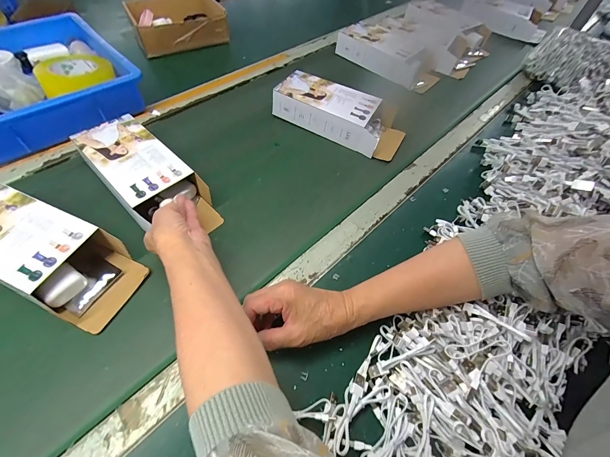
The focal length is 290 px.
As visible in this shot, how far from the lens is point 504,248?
0.299 meters

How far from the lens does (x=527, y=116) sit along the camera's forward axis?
0.591m

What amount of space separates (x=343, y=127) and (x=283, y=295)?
0.351m

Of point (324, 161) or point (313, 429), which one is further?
point (324, 161)

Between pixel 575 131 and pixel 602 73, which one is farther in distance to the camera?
pixel 602 73

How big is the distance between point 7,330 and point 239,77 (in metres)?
0.597

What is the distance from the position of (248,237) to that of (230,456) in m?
0.297

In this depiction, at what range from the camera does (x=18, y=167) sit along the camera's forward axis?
0.471 meters

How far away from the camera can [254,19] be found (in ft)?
4.308

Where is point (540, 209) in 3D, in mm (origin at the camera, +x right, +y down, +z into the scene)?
(328, -27, 405)

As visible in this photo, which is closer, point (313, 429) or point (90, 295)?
point (313, 429)

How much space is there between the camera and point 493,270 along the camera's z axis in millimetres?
311

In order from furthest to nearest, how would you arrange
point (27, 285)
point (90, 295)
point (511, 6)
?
point (511, 6), point (90, 295), point (27, 285)

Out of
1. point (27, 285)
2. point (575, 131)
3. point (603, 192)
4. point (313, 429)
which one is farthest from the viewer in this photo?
point (575, 131)

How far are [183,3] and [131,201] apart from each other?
70.2cm

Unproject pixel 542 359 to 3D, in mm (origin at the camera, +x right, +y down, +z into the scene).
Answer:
(250, 138, 305)

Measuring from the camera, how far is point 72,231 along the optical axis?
35.8 cm

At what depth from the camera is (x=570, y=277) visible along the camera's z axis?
249mm

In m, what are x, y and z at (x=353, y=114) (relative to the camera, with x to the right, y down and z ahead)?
(0.089, -0.208, 0.528)

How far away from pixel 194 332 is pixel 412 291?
224 millimetres

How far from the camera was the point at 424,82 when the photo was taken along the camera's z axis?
2.255 ft

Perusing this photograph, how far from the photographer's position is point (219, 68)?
31.11 inches

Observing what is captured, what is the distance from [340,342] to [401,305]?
0.279ft
